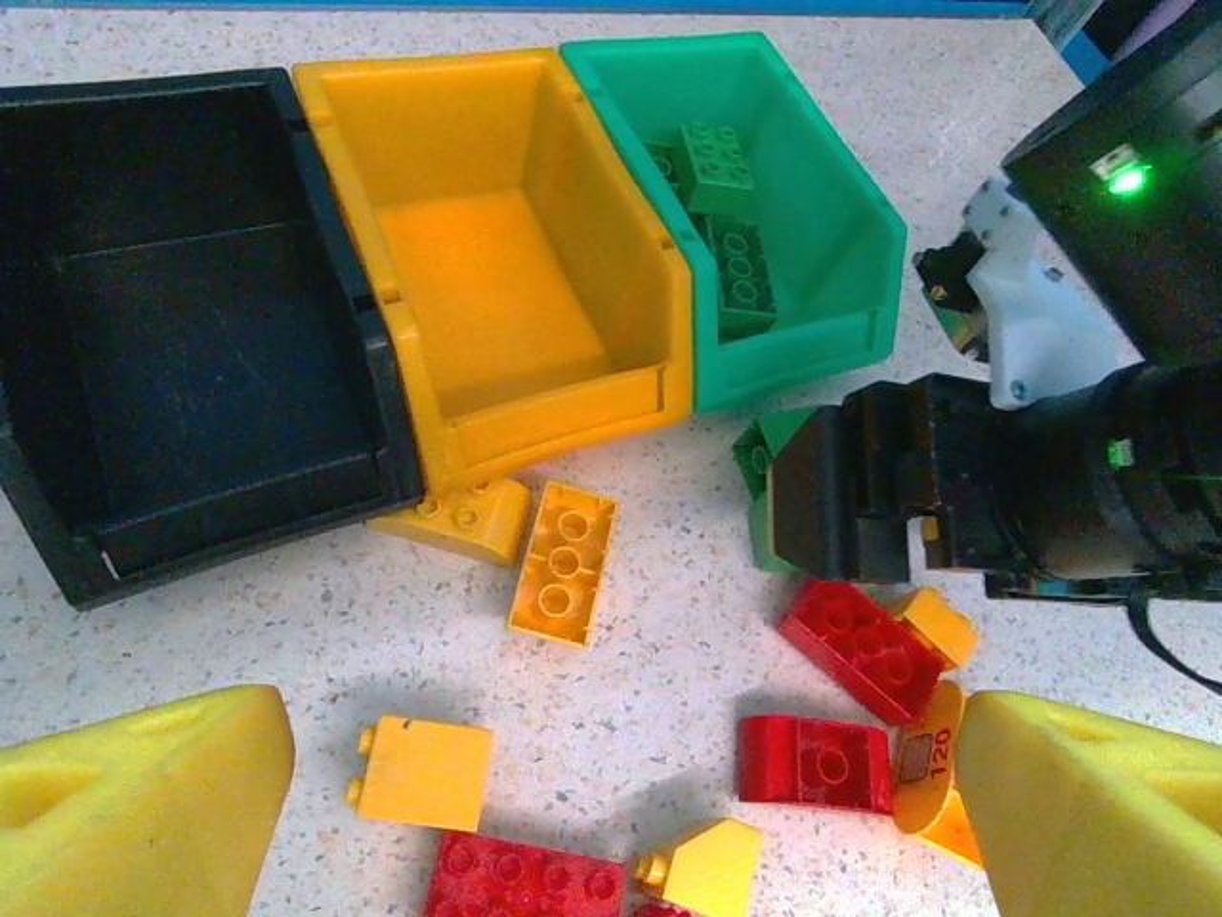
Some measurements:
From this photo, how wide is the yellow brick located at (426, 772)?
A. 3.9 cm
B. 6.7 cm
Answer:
A.
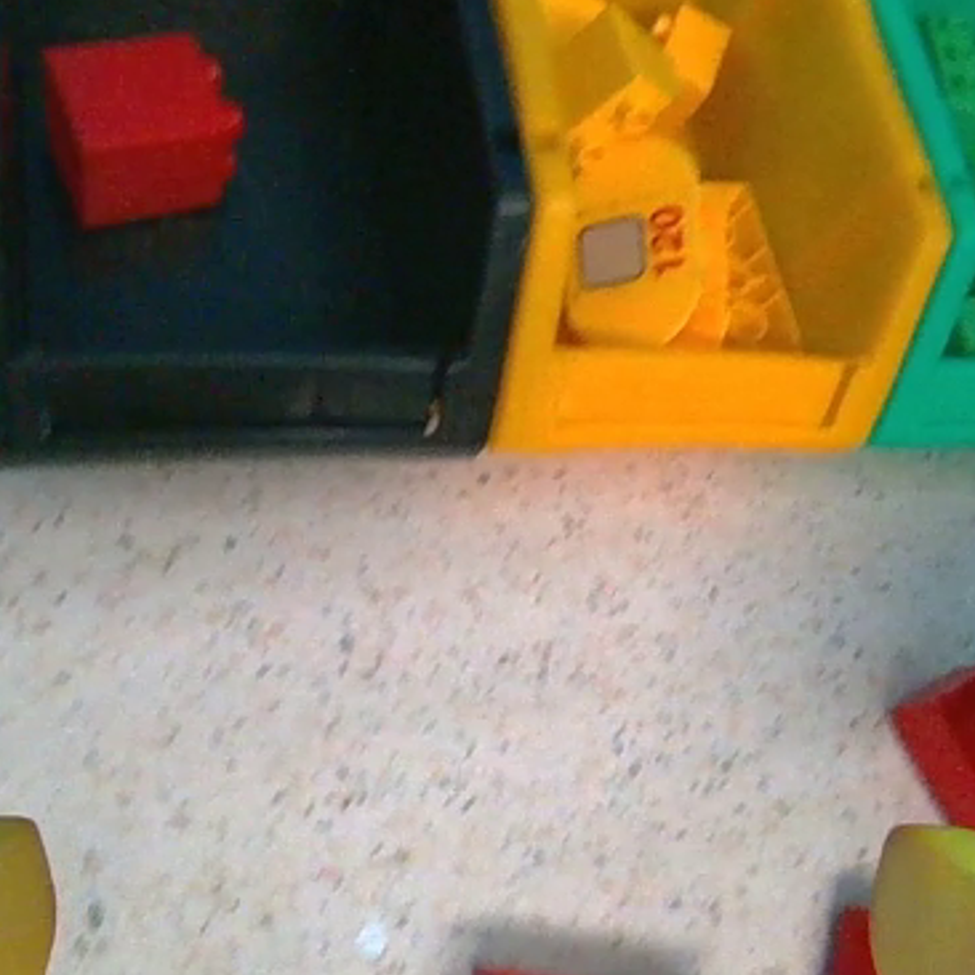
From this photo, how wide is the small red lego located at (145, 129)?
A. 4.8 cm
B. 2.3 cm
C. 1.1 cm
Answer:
A.
